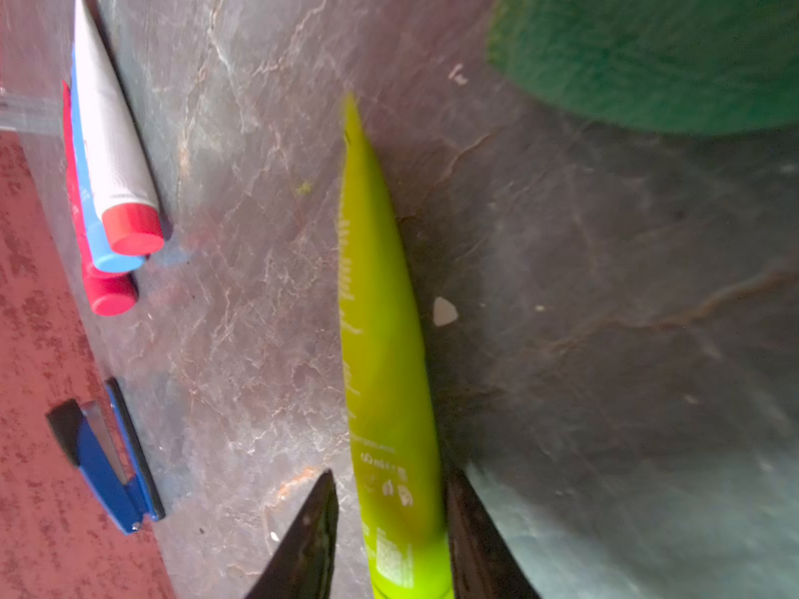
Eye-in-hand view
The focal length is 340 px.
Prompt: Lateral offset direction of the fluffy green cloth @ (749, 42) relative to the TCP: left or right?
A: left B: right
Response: B

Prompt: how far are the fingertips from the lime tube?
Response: 1.1 cm

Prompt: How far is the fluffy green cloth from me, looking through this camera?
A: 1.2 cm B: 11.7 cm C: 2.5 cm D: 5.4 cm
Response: D

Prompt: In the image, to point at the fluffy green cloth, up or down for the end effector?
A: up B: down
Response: A

